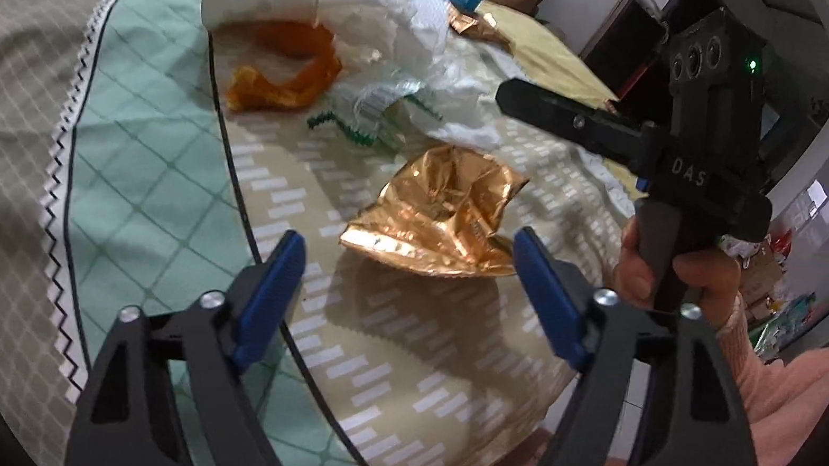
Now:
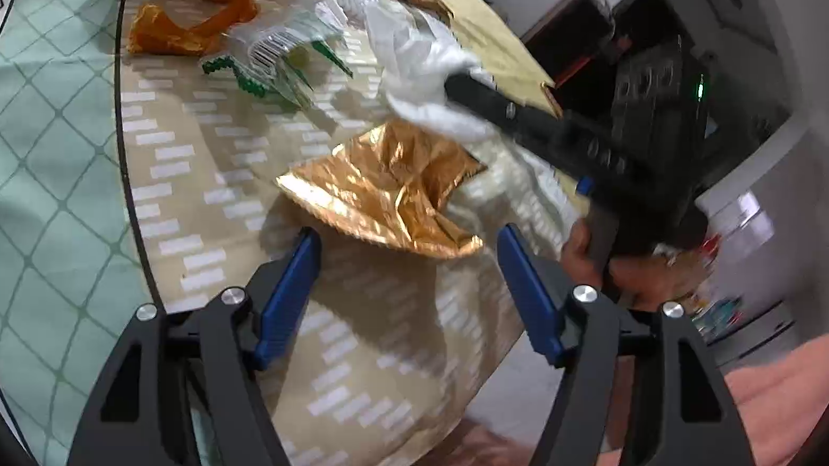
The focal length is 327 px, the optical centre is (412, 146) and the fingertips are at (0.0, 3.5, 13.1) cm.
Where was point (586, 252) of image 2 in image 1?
[636, 251]
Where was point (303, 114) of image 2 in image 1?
[401, 157]
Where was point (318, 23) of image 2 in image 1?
[408, 77]
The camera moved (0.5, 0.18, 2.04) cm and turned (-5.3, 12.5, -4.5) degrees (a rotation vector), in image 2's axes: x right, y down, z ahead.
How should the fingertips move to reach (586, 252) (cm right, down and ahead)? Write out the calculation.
In image 1: (636, 251)
Lens distortion: too large to triangulate
Depth: about 17.1 cm
Right of the camera: about 10.6 cm
Down from the camera: about 6.4 cm
Offset = (right, down, depth) - fingertips = (10.6, 6.4, 17.1) - (0.0, 3.5, 13.1) = (10.6, 2.9, 4.0) cm
Would closing now pinch that exact spot? no
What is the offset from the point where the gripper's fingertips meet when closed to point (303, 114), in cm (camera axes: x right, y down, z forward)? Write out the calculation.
In image 1: (401, 157)
Lens distortion: too large to triangulate
Depth: about 13.8 cm
Right of the camera: about -4.9 cm
Down from the camera: about -1.4 cm
Offset = (right, down, depth) - fingertips = (-4.9, -1.4, 13.8) - (0.0, 3.5, 13.1) = (-4.9, -4.9, 0.7) cm
Would closing now pinch that exact spot? no
